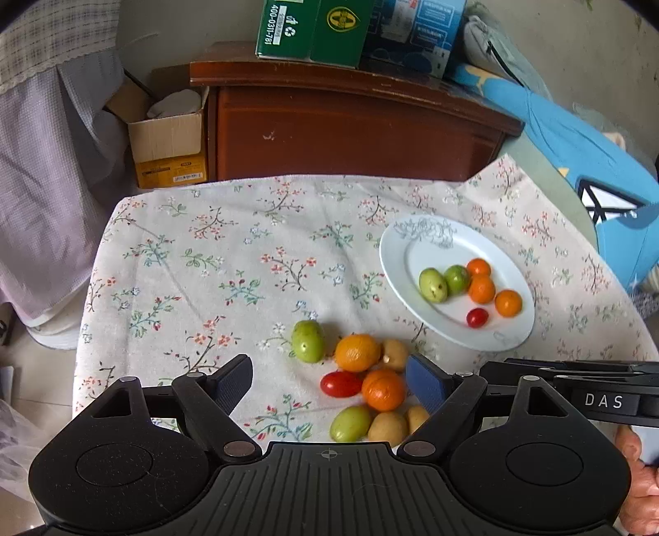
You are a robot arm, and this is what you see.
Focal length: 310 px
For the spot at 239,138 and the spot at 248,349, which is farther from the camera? spot at 239,138
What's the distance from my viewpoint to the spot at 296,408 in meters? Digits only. 0.208
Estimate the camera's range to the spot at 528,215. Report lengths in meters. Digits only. 0.394
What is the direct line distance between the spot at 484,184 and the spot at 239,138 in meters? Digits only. 0.380
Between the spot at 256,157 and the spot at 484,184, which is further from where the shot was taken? spot at 484,184
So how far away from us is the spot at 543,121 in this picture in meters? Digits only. 0.346
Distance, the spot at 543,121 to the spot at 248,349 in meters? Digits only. 0.514
